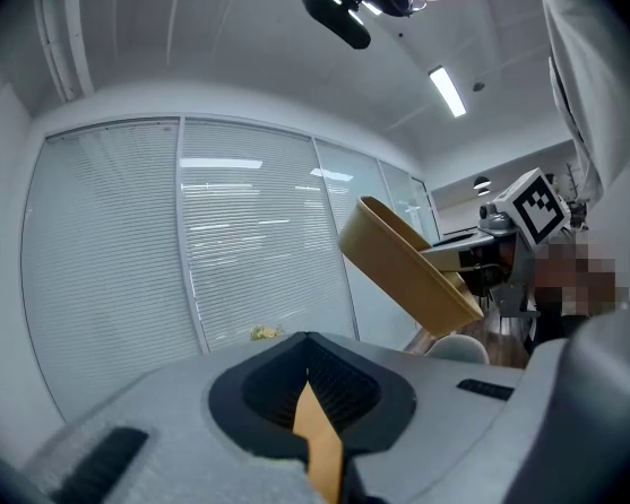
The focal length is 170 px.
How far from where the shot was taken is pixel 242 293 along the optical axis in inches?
35.17

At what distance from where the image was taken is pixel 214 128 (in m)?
0.87

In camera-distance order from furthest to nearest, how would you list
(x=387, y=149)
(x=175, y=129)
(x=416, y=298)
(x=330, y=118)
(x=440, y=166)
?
1. (x=440, y=166)
2. (x=387, y=149)
3. (x=330, y=118)
4. (x=175, y=129)
5. (x=416, y=298)

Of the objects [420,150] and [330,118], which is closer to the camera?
[330,118]

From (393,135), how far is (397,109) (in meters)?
0.47

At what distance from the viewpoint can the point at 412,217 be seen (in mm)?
2405

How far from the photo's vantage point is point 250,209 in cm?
97.9

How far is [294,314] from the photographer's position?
42.07 inches

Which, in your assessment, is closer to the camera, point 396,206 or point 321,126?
point 321,126

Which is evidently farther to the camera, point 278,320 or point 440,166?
point 440,166

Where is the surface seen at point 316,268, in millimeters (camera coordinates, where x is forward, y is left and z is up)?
(1217, -9, -118)

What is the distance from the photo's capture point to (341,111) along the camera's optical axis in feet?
5.63

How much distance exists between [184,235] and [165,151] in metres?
0.53

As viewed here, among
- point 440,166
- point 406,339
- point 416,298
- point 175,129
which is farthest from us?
point 440,166

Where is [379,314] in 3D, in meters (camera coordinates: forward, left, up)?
(1.612, -0.649, -0.629)

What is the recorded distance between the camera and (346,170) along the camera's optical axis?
1.58 m

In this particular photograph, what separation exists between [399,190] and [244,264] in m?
2.32

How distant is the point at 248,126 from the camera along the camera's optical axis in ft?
3.34

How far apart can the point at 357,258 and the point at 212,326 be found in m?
0.93

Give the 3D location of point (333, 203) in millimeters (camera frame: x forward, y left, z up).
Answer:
(1393, -153, 402)

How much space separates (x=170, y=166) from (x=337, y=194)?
48.96 inches

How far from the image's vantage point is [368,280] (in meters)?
1.55

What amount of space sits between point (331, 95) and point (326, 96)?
138 mm
